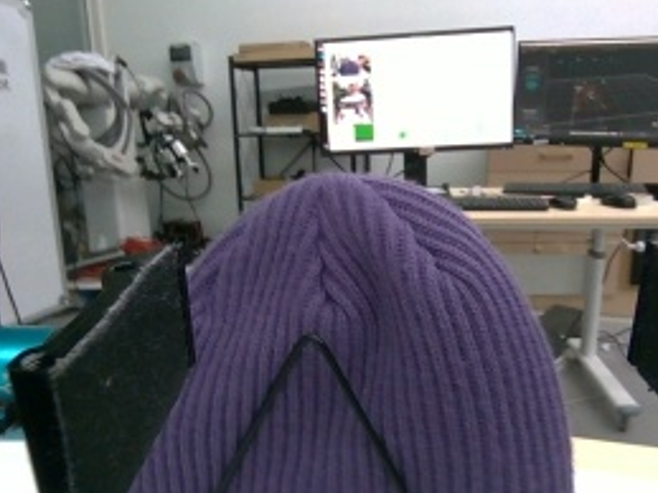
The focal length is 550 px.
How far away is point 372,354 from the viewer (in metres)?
0.220

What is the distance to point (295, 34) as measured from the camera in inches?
125.41

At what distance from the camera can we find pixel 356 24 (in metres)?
3.067

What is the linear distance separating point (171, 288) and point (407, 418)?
143 millimetres

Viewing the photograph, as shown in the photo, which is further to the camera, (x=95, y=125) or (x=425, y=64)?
(x=95, y=125)

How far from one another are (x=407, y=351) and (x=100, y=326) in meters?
0.150

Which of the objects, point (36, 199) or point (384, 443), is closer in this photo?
point (384, 443)

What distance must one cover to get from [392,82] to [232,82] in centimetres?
162.6

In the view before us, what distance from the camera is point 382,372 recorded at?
215 mm

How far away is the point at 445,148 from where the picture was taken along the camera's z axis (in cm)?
173.1

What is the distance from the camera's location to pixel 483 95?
168.0 centimetres

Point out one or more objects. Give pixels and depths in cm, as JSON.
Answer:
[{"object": "beanie", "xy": [374, 367], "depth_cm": 21.9}]

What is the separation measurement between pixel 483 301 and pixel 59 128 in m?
2.777

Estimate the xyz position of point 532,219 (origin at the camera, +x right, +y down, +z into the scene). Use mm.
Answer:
(533, -70, 1421)

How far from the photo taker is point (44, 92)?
2552 millimetres

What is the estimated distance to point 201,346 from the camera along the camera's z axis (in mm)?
236

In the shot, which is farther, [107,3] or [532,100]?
[107,3]

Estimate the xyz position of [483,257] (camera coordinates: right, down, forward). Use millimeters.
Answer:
(59, 4, 207)
